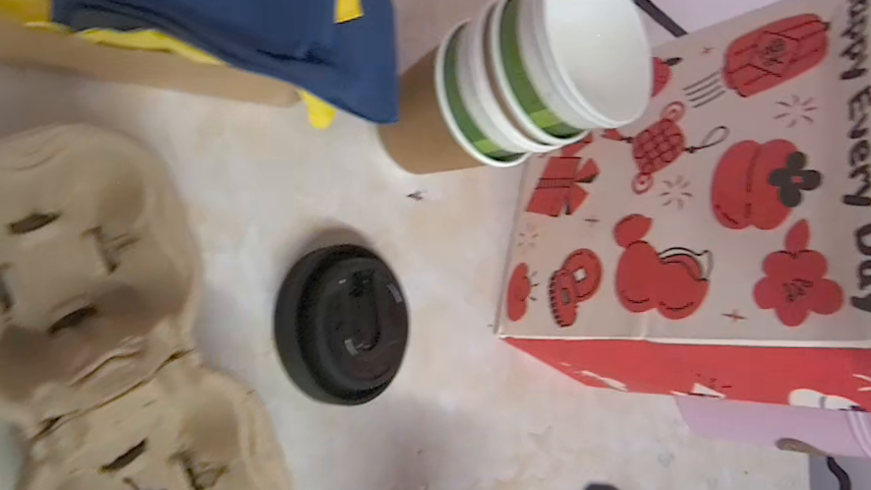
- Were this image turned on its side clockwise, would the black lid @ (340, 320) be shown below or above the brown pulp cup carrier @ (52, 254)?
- below
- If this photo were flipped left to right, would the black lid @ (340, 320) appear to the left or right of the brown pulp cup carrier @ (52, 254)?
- left
